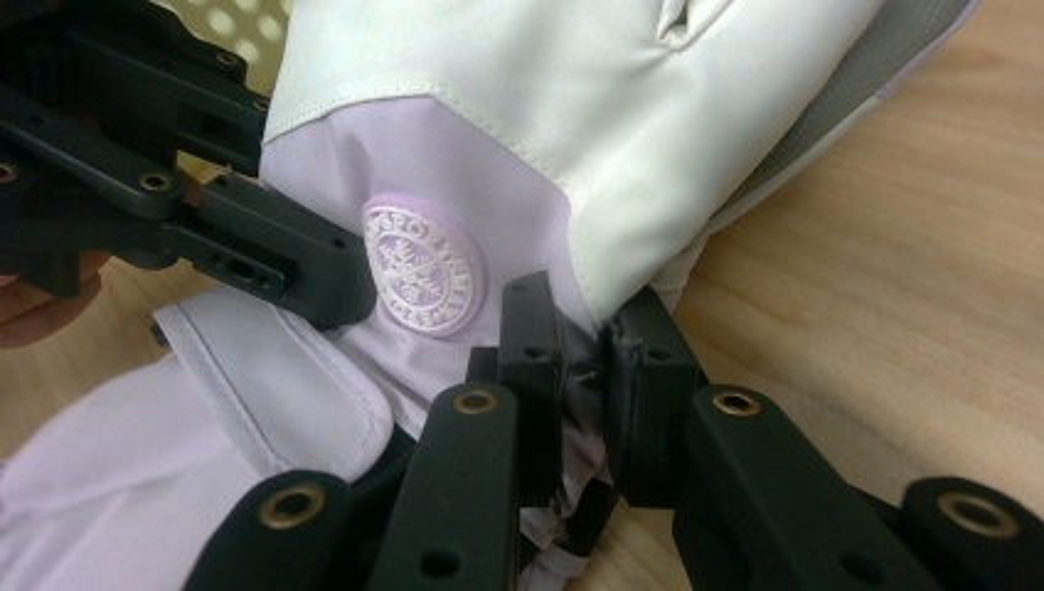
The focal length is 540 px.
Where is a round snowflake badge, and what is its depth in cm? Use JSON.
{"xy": [424, 267], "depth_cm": 9.2}
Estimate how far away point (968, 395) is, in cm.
11.6
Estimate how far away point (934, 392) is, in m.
0.118
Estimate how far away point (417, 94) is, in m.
0.083
